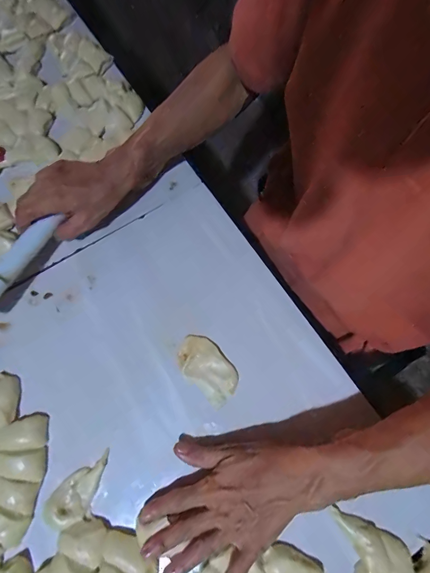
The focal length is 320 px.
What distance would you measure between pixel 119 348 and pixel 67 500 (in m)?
0.171

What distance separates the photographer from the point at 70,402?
15.19 inches

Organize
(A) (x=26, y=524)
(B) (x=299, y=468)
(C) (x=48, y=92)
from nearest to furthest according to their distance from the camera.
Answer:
(B) (x=299, y=468)
(A) (x=26, y=524)
(C) (x=48, y=92)

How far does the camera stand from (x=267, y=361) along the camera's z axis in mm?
452

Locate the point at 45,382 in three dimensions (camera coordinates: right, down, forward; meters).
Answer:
(-0.205, 0.116, 0.388)

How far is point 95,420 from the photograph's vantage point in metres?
0.381

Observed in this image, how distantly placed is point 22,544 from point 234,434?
24.8 cm

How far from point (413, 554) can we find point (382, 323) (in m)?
0.233

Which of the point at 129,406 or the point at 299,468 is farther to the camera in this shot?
the point at 129,406

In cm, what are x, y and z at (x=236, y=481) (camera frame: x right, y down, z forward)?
(2.1, 18.8, 30.9)

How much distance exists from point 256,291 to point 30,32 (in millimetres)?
591

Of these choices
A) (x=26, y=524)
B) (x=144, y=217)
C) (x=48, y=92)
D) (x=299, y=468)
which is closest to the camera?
(x=299, y=468)

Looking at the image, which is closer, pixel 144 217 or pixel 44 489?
pixel 44 489

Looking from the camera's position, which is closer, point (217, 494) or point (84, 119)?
point (217, 494)

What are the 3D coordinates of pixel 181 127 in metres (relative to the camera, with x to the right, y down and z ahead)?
(-0.042, -0.199, 0.400)

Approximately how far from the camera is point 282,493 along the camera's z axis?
292 millimetres

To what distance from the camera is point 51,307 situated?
1.353 feet

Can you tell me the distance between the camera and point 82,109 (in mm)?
499

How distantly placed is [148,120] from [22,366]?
0.341m

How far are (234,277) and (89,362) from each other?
226 millimetres

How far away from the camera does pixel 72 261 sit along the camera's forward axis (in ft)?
1.429

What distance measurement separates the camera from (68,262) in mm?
435

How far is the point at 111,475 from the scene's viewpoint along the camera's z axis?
1.161 ft
